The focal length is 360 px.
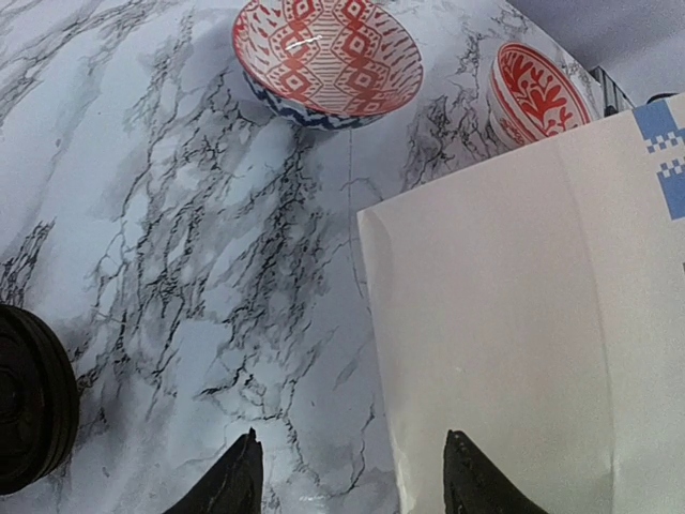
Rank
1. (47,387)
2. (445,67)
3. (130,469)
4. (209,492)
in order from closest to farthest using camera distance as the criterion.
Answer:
(209,492) < (47,387) < (130,469) < (445,67)

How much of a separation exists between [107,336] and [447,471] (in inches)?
6.83

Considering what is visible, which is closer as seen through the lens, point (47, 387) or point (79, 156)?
point (47, 387)

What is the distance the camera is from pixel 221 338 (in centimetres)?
18.1

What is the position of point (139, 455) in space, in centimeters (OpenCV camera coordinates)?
(-11.0, 10.1, 15.0)

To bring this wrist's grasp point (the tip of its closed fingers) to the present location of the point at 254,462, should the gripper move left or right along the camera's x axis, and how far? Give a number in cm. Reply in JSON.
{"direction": "left", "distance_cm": 2.7}

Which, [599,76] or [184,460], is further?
[599,76]

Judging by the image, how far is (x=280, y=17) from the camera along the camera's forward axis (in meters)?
0.20

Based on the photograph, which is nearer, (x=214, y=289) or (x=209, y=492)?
(x=209, y=492)

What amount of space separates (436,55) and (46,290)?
357 mm

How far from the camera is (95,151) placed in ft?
0.59

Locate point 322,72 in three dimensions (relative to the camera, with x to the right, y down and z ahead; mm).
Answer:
(-19, -137, 233)

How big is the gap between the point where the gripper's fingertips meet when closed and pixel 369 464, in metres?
0.11

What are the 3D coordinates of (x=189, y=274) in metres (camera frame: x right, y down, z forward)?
(-0.086, 0.006, 0.183)

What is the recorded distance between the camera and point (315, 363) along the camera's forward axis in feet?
0.64

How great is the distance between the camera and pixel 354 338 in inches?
8.03

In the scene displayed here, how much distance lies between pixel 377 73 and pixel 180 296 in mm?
194

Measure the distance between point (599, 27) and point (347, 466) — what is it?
2.211ft

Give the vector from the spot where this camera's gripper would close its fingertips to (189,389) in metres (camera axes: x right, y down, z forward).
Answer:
(-0.084, 0.012, 0.076)

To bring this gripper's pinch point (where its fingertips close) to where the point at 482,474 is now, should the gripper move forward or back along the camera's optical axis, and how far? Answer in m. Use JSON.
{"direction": "back", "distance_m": 0.026}

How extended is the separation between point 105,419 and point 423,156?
26.5cm

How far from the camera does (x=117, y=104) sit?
0.19 metres

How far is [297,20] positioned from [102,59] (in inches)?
5.79

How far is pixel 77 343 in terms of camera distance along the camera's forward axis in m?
0.15

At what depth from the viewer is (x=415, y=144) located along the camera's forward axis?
0.835 feet

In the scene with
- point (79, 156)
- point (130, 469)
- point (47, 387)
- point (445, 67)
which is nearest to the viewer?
point (47, 387)

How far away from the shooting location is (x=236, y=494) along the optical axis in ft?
0.23
